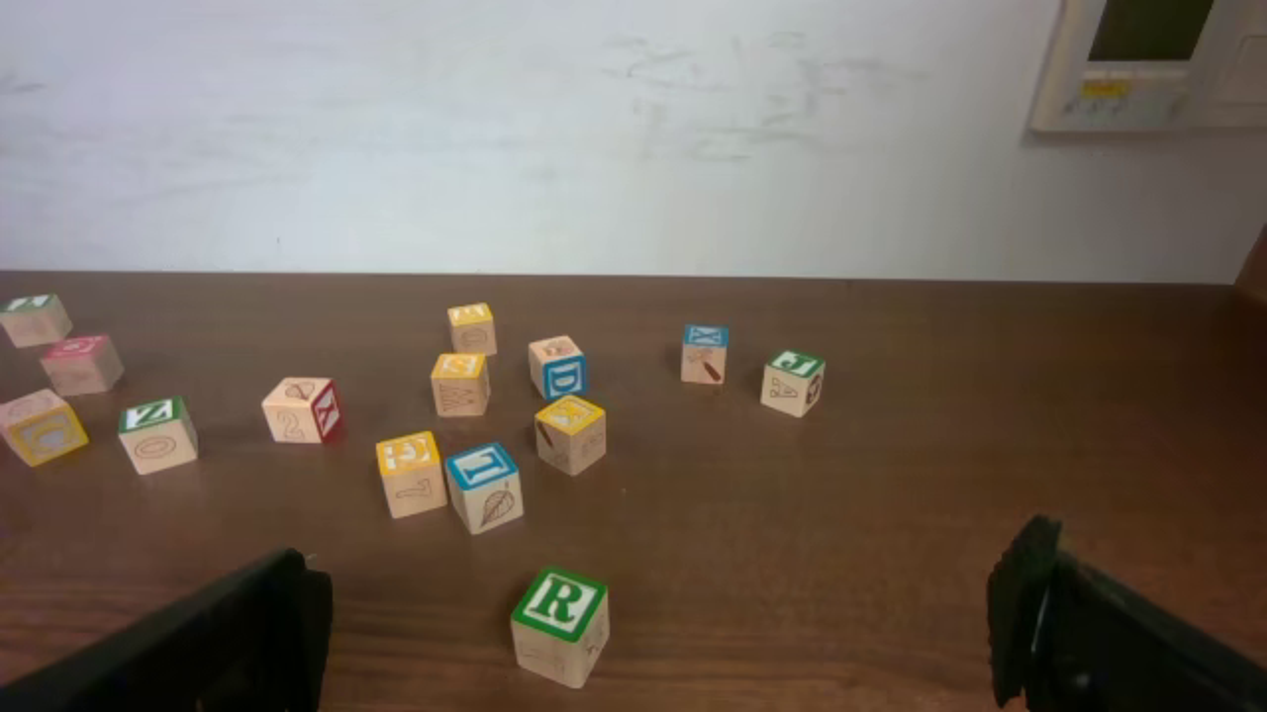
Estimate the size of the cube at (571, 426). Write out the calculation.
Real span ≈ 4.5 cm
Endpoints: (571, 396), (571, 473)
Span in the image = 473 - 396 = 77 px
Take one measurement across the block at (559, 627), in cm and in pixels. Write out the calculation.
Real span ≈ 4.2 cm
Endpoints: (540, 675), (580, 576)
Span in the image = sqrt((580 - 540)^2 + (675 - 576)^2) = 107 px
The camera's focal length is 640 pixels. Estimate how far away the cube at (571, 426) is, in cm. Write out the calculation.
Distance = focal length * real span / span in the image = 640 * 4.5 / 77 = 37.4 cm
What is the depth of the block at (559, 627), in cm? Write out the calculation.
Distance = focal length * real span / span in the image = 640 * 4.2 / 107 = 25.1 cm
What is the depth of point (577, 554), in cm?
32.1
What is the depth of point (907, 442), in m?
0.400
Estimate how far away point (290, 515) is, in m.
0.344
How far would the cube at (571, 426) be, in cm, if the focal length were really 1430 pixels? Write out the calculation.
Distance = focal length * real span / span in the image = 1430 * 4.5 / 77 = 83.6 cm
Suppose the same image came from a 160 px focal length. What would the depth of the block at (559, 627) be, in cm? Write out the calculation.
Distance = focal length * real span / span in the image = 160 * 4.2 / 107 = 6.3 cm
